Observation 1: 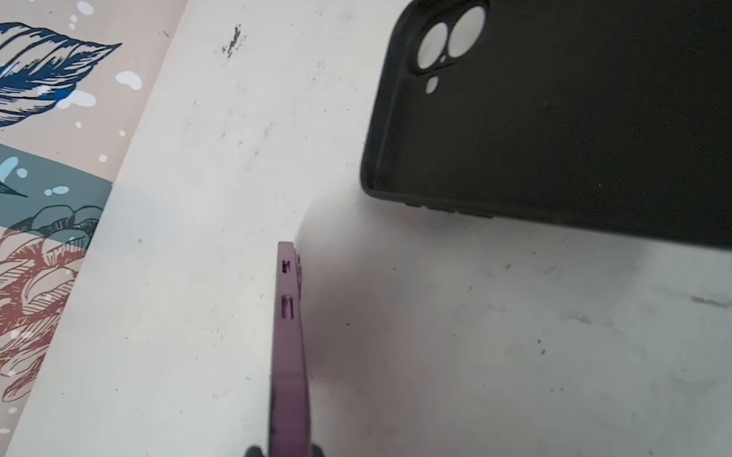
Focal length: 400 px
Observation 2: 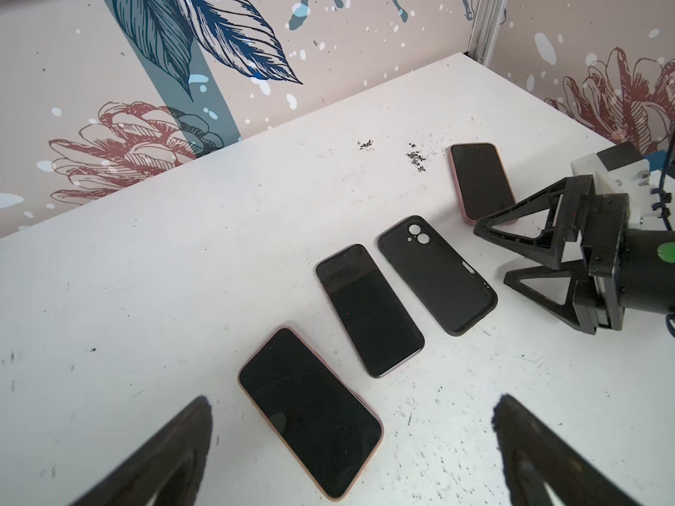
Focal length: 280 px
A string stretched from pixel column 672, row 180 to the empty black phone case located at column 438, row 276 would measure 0.382 m.
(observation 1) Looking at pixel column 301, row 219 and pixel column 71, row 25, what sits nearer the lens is pixel column 301, row 219.
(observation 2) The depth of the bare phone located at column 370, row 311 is 0.331 m.
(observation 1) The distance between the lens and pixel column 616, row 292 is 0.149 m.
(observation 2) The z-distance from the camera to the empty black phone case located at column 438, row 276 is 0.346 m.
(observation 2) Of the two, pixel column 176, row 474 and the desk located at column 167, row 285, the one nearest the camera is pixel column 176, row 474.
